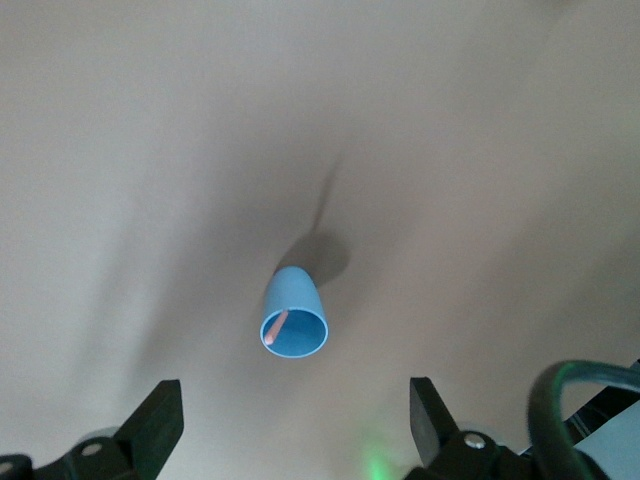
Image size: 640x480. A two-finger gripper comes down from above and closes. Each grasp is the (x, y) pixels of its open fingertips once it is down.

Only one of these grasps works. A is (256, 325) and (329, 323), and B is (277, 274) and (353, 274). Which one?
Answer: A

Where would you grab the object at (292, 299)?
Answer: [[255, 319], [330, 312]]

